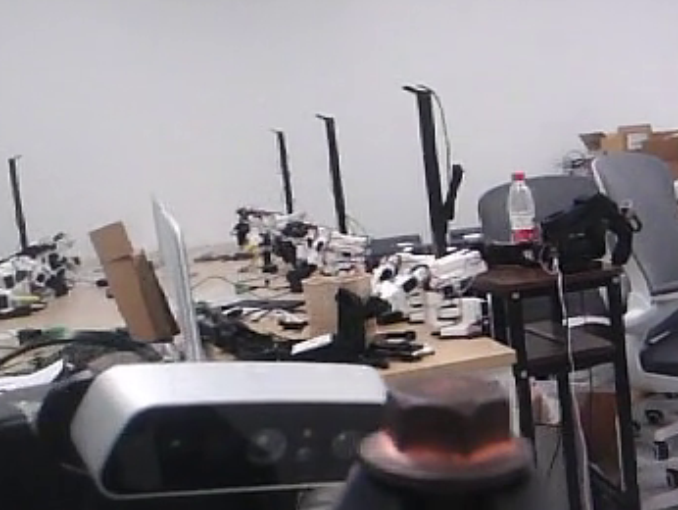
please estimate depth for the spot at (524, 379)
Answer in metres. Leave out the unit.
2.05

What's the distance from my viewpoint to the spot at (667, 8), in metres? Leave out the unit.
4.63

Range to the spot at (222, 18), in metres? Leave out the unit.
4.53

